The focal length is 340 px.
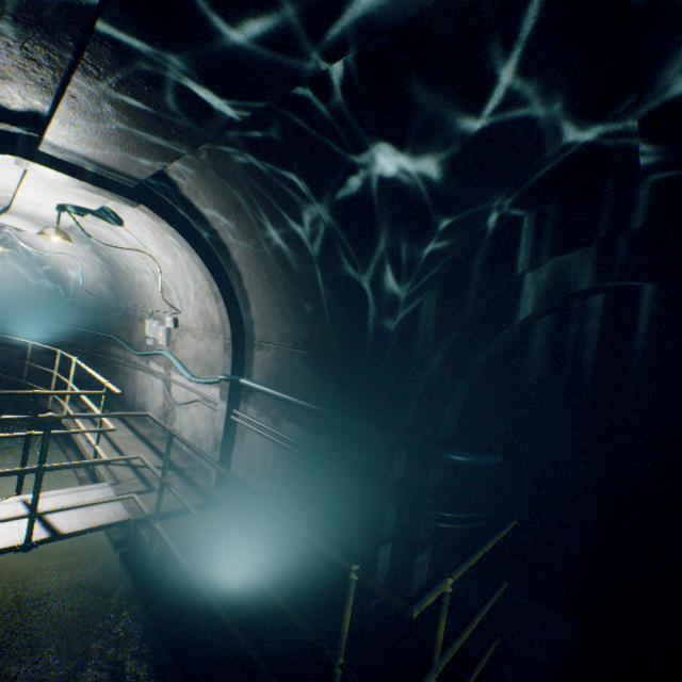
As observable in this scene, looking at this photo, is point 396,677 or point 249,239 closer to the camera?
point 396,677

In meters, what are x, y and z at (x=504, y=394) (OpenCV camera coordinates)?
(1.47, 0.48, 3.07)

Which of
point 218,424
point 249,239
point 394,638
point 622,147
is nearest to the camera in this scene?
point 622,147

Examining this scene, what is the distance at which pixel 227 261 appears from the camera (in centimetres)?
461

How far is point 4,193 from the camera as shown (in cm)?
525

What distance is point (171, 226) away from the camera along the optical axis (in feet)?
13.8

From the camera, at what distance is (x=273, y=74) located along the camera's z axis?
1815 millimetres

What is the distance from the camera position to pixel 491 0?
1348 millimetres

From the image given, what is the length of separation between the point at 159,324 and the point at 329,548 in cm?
677

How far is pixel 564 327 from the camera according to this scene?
2824 millimetres

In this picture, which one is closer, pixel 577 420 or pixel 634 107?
pixel 634 107

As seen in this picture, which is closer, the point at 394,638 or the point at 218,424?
the point at 394,638

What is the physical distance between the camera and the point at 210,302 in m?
5.62

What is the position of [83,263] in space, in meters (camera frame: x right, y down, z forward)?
(-6.52, -1.96, 8.64)

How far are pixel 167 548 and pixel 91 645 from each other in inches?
44.8

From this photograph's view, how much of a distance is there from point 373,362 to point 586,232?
2023mm

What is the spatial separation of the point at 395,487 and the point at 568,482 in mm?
1429

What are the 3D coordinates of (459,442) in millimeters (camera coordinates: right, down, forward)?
(1145, 981, 3287)

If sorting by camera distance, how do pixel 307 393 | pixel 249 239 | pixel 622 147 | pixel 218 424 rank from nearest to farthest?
1. pixel 622 147
2. pixel 249 239
3. pixel 307 393
4. pixel 218 424

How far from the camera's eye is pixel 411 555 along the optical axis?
3.17 metres

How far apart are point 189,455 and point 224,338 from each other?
247 centimetres

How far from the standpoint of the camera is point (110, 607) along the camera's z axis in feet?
12.7

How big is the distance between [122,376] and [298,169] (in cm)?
844
